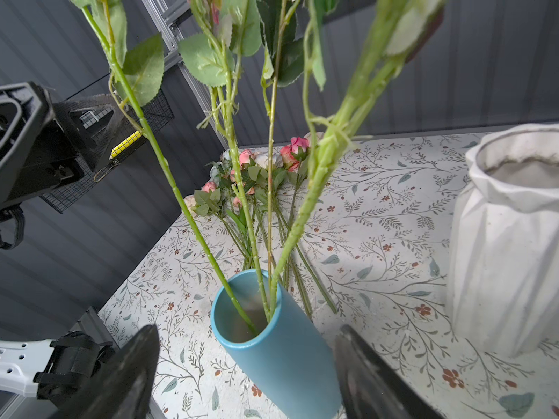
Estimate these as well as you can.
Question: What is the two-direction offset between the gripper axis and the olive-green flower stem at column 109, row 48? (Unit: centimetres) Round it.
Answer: left: 8 centimeters / up: 10 centimeters

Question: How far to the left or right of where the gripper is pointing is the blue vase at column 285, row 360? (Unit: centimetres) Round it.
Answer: right: 4 centimeters

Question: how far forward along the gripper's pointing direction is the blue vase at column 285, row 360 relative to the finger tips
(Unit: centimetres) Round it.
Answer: approximately 6 centimeters

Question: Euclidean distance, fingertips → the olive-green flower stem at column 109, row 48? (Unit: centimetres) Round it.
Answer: approximately 16 centimeters

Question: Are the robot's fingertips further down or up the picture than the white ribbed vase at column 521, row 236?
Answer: down

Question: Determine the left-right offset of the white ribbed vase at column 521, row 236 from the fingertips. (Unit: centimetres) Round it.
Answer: right: 19 centimeters

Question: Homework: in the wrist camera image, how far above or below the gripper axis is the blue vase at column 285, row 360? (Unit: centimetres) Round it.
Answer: down: 12 centimeters

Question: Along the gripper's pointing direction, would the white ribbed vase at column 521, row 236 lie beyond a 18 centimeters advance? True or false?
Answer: false

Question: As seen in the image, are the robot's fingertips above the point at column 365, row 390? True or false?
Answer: true

